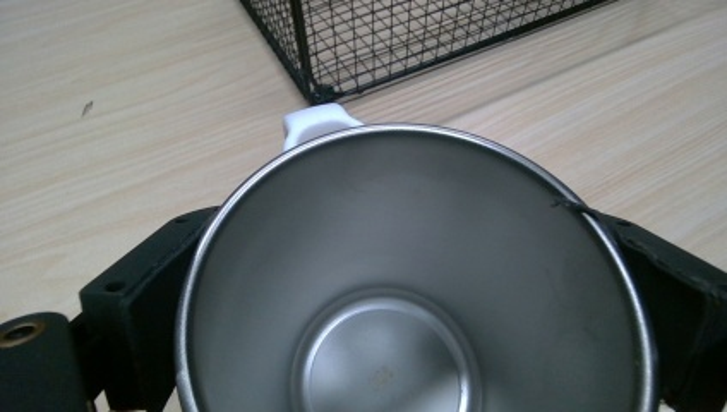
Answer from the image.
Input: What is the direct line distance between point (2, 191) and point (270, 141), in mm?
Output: Roughly 171 mm.
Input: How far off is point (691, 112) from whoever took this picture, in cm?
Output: It's 24.9 cm away.
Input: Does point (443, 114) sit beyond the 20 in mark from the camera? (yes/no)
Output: no
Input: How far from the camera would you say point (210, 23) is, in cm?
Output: It's roughly 33.2 cm from the lens.
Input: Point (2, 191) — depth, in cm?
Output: 23.5 cm.
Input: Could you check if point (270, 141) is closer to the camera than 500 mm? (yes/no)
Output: yes
